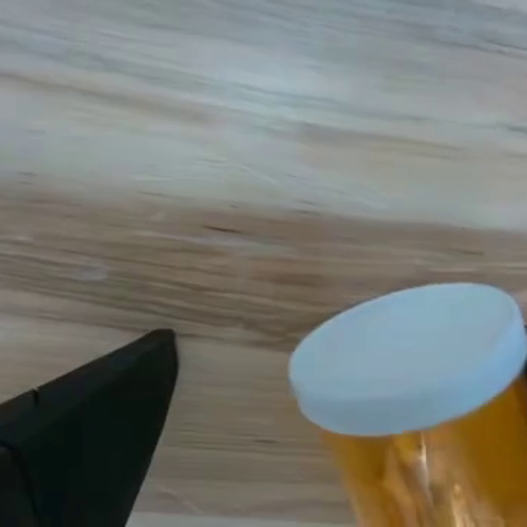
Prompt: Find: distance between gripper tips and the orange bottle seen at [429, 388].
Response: Approximately 26 millimeters

